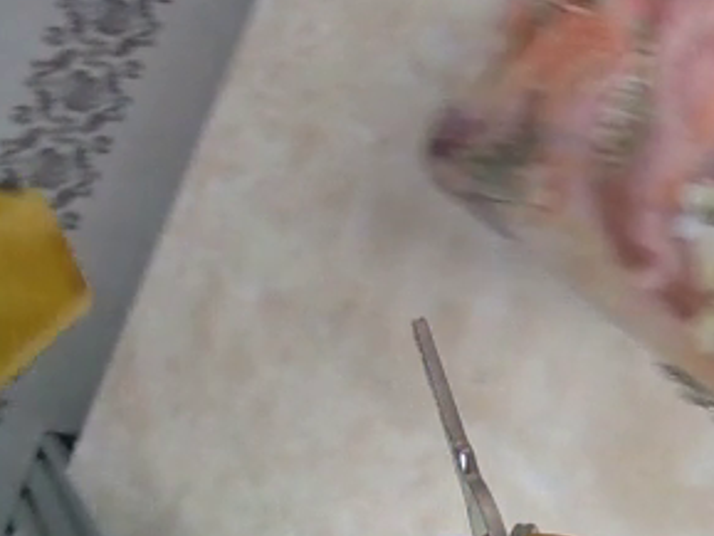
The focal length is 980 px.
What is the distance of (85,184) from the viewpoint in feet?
2.425

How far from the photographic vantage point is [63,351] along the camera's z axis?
0.760 meters

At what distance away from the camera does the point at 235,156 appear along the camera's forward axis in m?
0.629

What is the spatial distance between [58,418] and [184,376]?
22.2 centimetres

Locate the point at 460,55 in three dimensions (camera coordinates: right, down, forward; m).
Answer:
(0.048, -0.098, 0.442)

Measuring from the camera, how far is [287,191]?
55.1cm

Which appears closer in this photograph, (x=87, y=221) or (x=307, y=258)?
(x=307, y=258)

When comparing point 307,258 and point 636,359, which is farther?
point 307,258

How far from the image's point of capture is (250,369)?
1.710ft

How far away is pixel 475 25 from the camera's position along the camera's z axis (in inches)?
17.30

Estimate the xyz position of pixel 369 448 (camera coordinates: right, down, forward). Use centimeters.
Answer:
(0.6, 7.4, 41.0)

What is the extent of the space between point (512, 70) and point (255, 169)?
35.7cm

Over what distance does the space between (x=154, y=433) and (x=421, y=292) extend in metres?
0.251

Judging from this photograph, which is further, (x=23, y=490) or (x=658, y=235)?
(x=23, y=490)

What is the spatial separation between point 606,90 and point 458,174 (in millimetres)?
52

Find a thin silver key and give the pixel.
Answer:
(463, 453)

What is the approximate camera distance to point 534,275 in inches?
13.97

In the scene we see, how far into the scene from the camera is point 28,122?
71.3 cm
